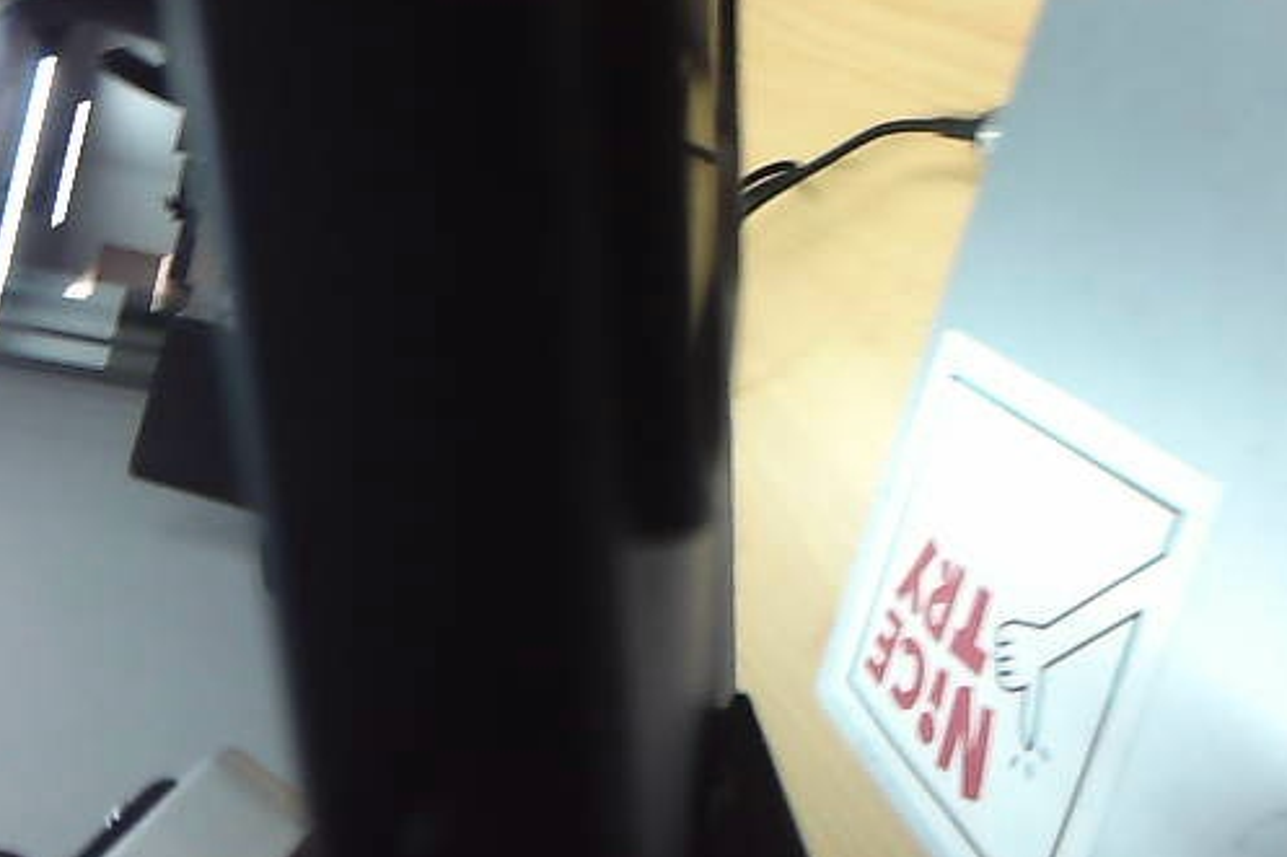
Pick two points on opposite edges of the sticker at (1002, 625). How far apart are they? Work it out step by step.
True span ≈ 9.3 cm
Opposite edges: (924, 841), (1082, 405)
Span in the image = √((1082 − 924)² + (841 − 405)²) = 464 px
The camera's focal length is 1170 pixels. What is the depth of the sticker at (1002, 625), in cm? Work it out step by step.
Depth = focal length × true span ÷ span in the image = 1170 × 9.3 ÷ 464 = 23.5 cm
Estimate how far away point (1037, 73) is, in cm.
25.7
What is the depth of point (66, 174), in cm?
415.8
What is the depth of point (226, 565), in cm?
319.3
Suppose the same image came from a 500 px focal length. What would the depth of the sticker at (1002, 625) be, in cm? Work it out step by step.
Depth = focal length × true span ÷ span in the image = 500 × 9.3 ÷ 464 = 10.0 cm
